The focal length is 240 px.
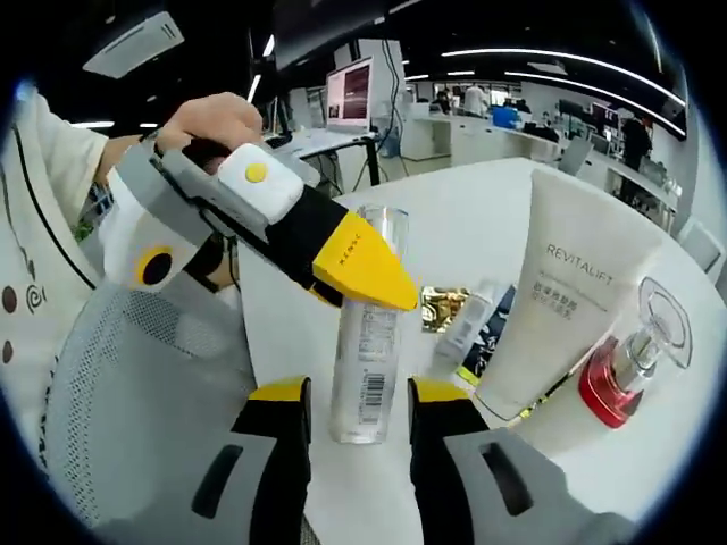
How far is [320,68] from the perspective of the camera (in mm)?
3565

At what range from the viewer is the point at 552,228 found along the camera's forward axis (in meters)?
0.07

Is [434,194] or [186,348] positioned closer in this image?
[186,348]

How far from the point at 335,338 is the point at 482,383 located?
0.523 ft

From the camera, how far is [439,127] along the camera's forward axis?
9.794ft

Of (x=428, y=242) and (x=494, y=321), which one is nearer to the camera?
(x=494, y=321)

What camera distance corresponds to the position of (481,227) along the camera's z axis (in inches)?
15.18

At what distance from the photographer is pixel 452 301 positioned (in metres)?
0.27

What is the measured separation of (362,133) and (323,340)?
1.892 ft

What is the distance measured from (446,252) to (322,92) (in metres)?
5.34

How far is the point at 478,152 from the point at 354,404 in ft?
9.27

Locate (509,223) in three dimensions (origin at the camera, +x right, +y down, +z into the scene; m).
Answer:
(0.283, -0.095, 0.387)

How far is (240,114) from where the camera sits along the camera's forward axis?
0.09m

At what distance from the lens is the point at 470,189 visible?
53.2cm

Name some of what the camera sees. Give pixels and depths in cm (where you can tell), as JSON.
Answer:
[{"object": "red-based perfume bottle", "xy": [625, 363]}, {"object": "small gold sachet", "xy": [445, 307], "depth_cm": 26.2}, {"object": "clear bottle", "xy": [366, 341]}, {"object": "slim white tube", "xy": [468, 329], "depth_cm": 19.7}, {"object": "tall white Revitalift tube", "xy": [568, 307]}, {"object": "white table", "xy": [477, 227], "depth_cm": 38.7}]

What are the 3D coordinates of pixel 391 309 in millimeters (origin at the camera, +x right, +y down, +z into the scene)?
(14, 16, 106)

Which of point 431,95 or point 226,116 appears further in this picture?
point 431,95

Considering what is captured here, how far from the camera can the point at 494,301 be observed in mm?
255
